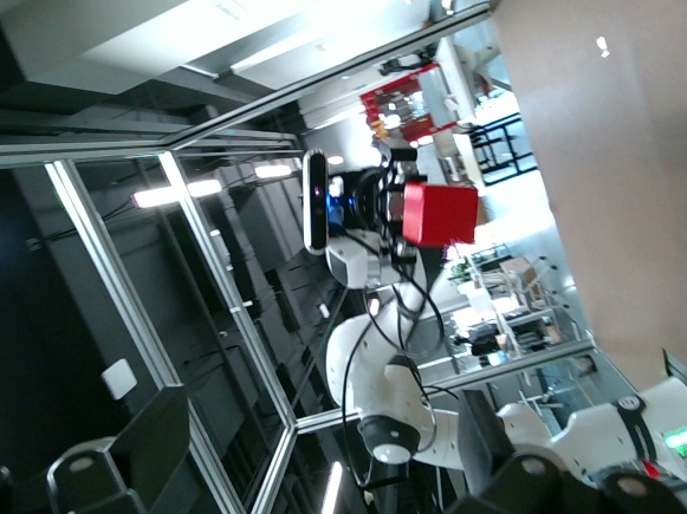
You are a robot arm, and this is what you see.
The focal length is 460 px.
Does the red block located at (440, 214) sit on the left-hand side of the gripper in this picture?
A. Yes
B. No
B
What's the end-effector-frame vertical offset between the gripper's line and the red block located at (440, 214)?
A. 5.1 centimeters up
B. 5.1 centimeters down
A
